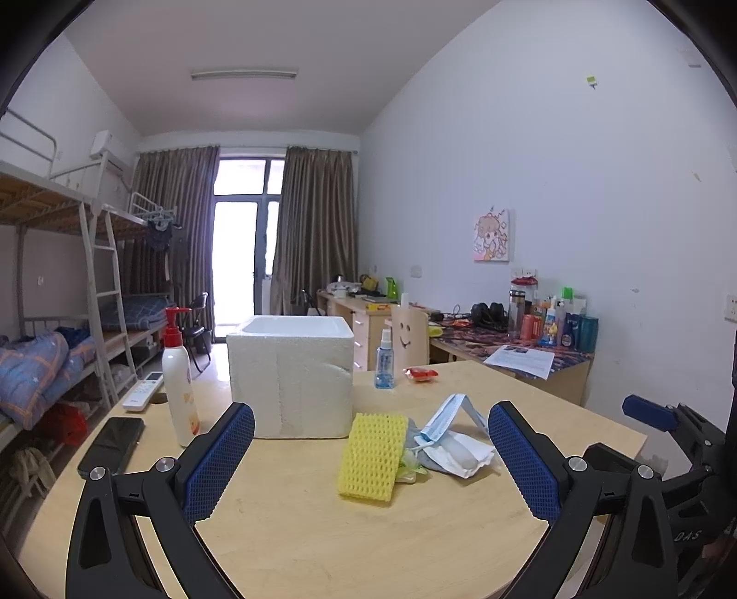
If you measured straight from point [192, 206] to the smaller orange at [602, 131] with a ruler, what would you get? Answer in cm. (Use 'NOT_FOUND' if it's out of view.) NOT_FOUND
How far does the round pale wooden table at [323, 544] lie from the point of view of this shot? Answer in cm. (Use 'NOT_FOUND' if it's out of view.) 21 centimetres
